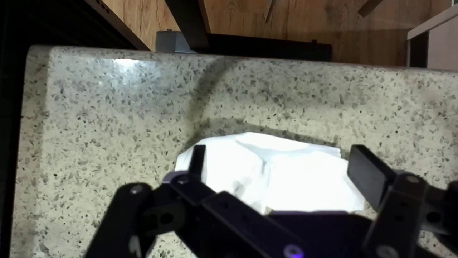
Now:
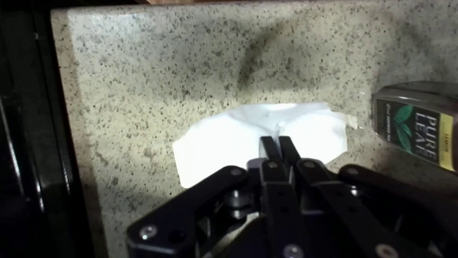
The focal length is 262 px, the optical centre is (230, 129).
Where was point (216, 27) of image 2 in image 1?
[240, 86]
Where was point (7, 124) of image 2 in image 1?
out of view
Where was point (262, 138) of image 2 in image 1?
moved
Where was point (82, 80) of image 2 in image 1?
[47, 137]
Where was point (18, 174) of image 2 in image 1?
out of view
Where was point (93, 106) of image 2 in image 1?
[55, 174]
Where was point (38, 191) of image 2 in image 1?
out of view
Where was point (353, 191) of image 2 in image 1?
on the gripper
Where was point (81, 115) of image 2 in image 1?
[33, 185]
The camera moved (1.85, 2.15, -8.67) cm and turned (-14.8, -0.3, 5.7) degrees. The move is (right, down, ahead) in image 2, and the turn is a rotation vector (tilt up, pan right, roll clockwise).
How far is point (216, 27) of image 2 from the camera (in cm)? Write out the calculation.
In image 1: (240, 86)
Lens distortion: small
Without the rotation = (240, 86) rotated by (14.8, 0.3, -5.7) degrees = (234, 11)
Disparity in x = 234 - 216 = 18 px
Pixels from centre = 234 - 230 = 4 px
Depth = (focal length × move right - pixels from centre × move ahead) / disparity = (262 × 1.85 - 4 × (-8.67)) / 18 = (484.7 - (-34.68)) / 18 = 519.38 / 18 = 28.9 cm
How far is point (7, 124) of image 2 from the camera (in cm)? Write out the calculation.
In image 1: out of view, so can't triangulate
Estimated depth ≈ 25.3 cm
